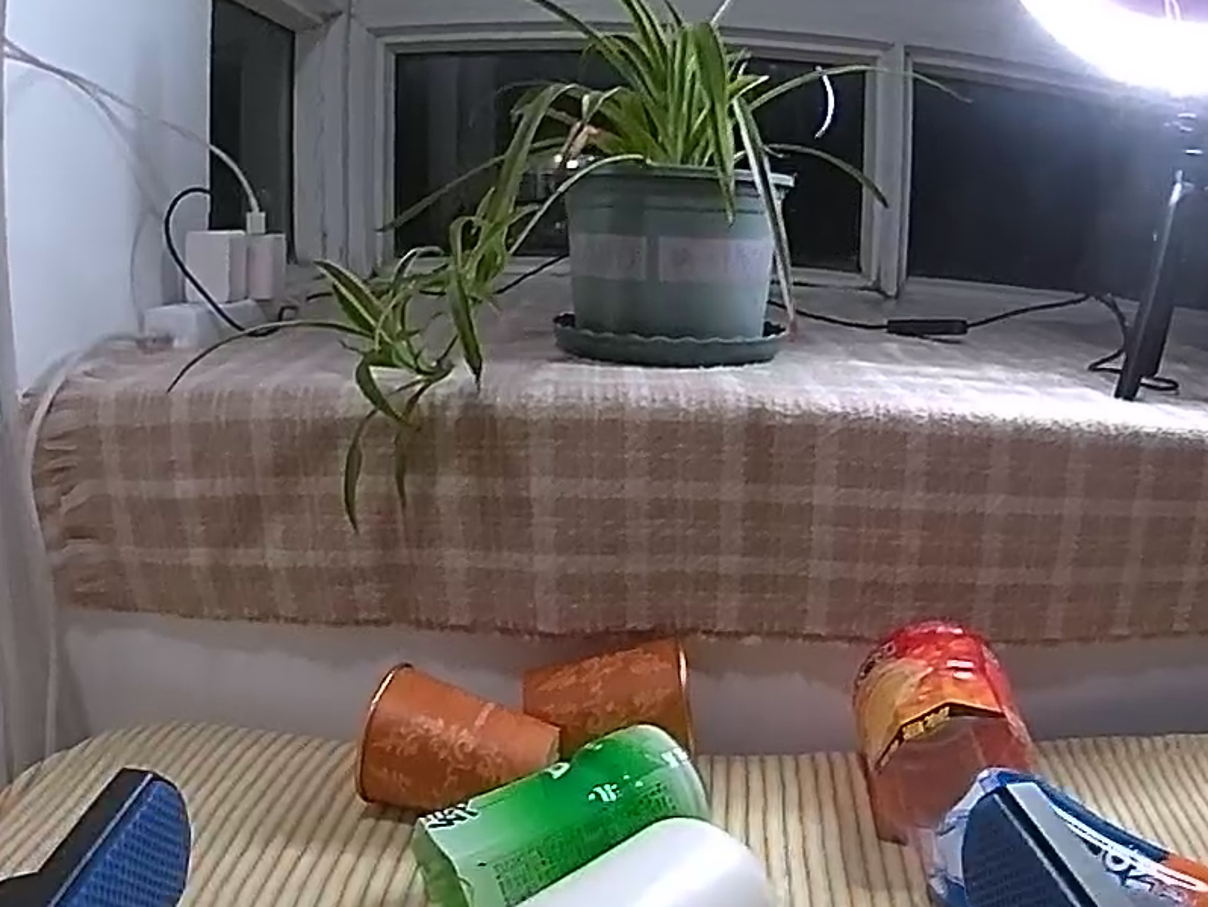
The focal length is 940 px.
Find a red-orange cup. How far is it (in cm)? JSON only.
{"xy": [937, 730], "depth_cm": 38.4}
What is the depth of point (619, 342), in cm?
52.8
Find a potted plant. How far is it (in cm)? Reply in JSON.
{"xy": [672, 261], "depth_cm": 52.2}
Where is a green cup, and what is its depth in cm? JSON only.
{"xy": [559, 836], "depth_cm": 34.7}
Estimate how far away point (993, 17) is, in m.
1.011
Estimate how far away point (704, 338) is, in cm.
53.8
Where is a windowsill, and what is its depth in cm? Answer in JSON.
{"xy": [718, 503], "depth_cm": 46.6}
